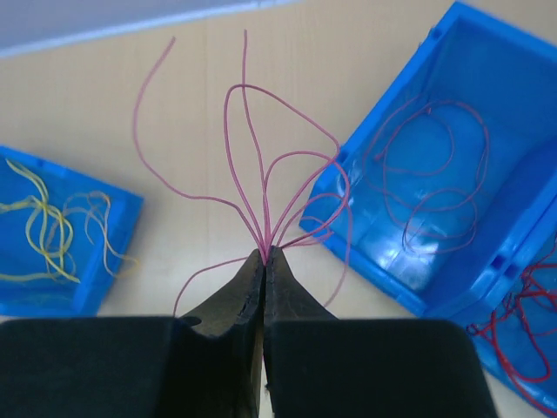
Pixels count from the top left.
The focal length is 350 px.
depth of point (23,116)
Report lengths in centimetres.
49 cm
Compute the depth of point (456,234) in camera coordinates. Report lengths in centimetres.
36 cm
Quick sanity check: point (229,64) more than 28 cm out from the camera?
Yes
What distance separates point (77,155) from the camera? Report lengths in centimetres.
46 cm
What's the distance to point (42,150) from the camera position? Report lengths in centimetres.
47 cm
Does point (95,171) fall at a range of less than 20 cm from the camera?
No
